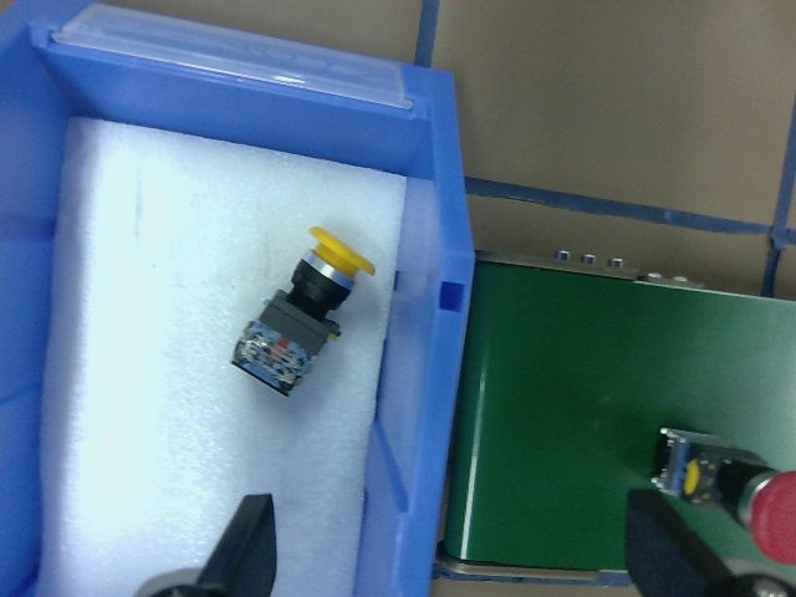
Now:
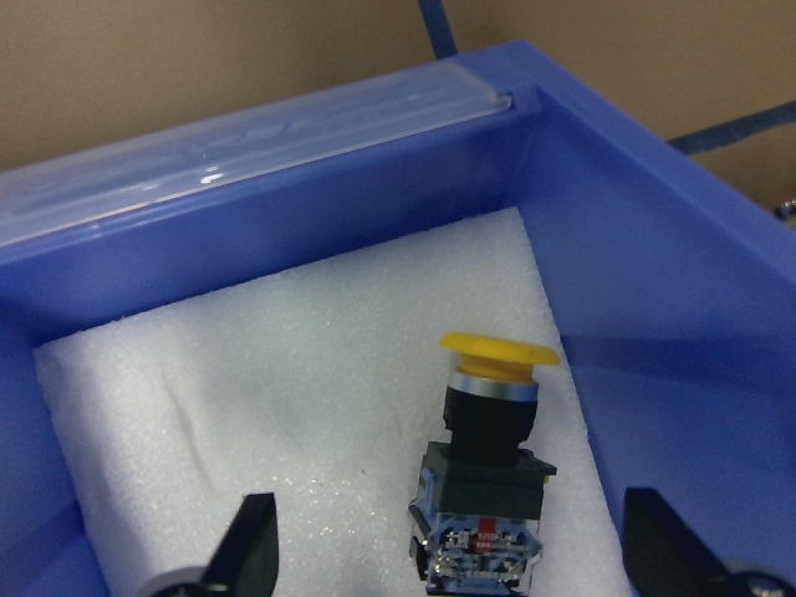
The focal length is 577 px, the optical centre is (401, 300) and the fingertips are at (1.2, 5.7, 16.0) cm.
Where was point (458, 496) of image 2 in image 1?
[274, 318]
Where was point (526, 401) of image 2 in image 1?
[343, 286]
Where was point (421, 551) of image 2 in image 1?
[239, 342]
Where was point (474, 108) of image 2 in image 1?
[388, 99]
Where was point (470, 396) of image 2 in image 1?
[310, 267]
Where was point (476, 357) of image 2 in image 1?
[326, 248]
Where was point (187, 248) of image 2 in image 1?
[185, 100]
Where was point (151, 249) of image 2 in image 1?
[163, 90]
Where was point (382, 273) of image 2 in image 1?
[300, 175]
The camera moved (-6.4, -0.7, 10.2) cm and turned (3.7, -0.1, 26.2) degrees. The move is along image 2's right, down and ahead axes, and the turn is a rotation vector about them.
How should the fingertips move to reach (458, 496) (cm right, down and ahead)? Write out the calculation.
In image 1: (274, 318)
Lens distortion: small
Without the rotation = (274, 318) rotated by (-3.7, 0.1, -26.2) degrees = (304, 409)
Shift in x = 304 - 458 = -154 px
Pixels from centre = 304 - 401 = -97 px
Depth = (focal length * move right - pixels from centre * move ahead) / shift = (577 * (-6.4) - (-97) * 10.2) / (-154) = (-3692.8 - (-989.4)) / (-154) = -2703.4 / (-154) = 17.6 cm
Right of the camera = (x - centre x) * depth / focal length = (458 - 401) * 17.6 / 577 = 1.7 cm
Down from the camera = (y - centre y) * depth / focal length = (496 - 300) * 17.6 / 577 = 6.0 cm
From the fingertips = (right, down, depth) - fingertips = (1.7, 6.0, 17.6) - (1.2, 5.7, 16.0) = (0.5, 0.3, 1.6) cm
Is that point where the fingertips would close? maybe
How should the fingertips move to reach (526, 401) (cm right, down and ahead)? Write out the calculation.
In image 1: (343, 286)
Lens distortion: small
Without the rotation = (343, 286) rotated by (-3.7, 0.1, -26.2) degrees = (352, 349)
Shift in x = 352 - 526 = -174 px
Pixels from centre = 352 - 401 = -49 px
Depth = (focal length * move right - pixels from centre * move ahead) / shift = (577 * (-6.4) - (-49) * 10.2) / (-174) = (-3692.8 - (-499.8)) / (-174) = -3193 / (-174) = 18.4 cm
Right of the camera = (x - centre x) * depth / focal length = (526 - 401) * 18.4 / 577 = 4.0 cm
Down from the camera = (y - centre y) * depth / focal length = (401 - 300) * 18.4 / 577 = 3.2 cm
From the fingertips = (right, down, depth) - fingertips = (4.0, 3.2, 18.4) - (1.2, 5.7, 16.0) = (2.8, -2.5, 2.4) cm
Is that point where the fingertips would close? no
